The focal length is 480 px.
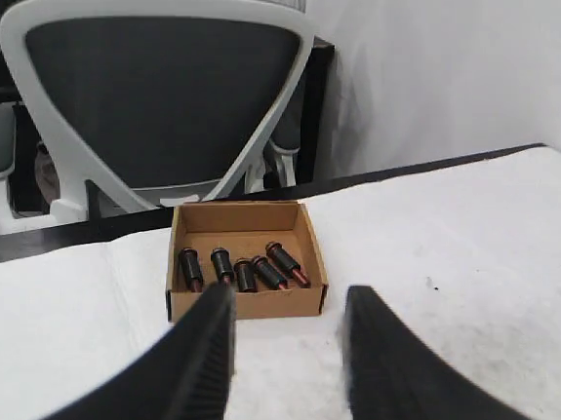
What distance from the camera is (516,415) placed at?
6.9 centimetres

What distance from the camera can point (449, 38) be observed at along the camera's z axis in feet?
3.526

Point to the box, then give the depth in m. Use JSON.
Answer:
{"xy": [248, 304], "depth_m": 0.462}

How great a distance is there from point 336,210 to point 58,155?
18.44 inches

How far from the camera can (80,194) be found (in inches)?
33.59

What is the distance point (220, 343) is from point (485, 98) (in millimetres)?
1050

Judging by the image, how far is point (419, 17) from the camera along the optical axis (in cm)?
115.0

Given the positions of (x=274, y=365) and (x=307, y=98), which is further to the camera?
(x=307, y=98)

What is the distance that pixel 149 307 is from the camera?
18.94 inches

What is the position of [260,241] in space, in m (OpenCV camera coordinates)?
(-0.024, 0.038, 0.587)

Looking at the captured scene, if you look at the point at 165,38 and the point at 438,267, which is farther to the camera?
the point at 165,38

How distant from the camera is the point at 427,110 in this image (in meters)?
1.196

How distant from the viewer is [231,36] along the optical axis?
2.391ft

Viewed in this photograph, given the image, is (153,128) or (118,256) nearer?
(118,256)

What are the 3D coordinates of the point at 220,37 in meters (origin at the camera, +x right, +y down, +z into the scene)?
(-0.090, -0.261, 0.721)

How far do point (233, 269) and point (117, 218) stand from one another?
183 millimetres

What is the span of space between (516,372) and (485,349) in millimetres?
32

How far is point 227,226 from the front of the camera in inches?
23.50
